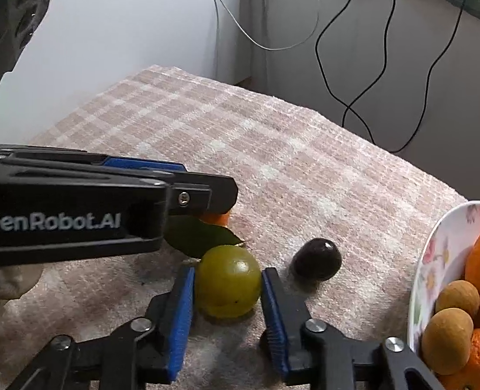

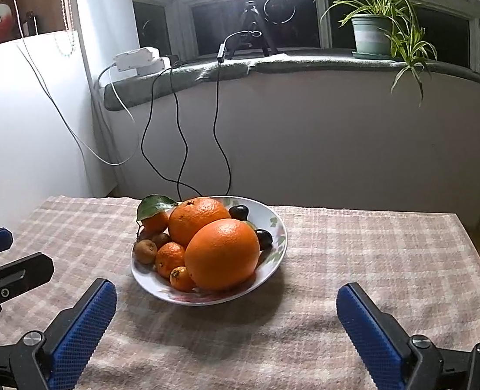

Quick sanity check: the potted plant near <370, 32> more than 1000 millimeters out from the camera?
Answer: No.
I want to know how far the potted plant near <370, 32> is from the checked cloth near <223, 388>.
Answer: Around 715 millimeters.
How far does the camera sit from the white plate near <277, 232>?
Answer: Around 303 millimeters.
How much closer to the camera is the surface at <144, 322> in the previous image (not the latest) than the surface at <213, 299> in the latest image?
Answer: 151 millimeters.
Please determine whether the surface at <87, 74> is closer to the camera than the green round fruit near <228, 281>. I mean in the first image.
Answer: No.
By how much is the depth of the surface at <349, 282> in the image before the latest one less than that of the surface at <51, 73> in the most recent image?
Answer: 377 millimeters.
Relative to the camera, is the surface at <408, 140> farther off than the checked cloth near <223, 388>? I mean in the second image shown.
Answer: Yes.
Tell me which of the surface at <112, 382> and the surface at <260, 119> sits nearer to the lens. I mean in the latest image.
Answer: The surface at <112, 382>.
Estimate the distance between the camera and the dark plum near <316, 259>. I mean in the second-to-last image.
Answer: Around 124 millimeters.
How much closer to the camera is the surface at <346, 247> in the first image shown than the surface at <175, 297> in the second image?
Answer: 84 millimeters.
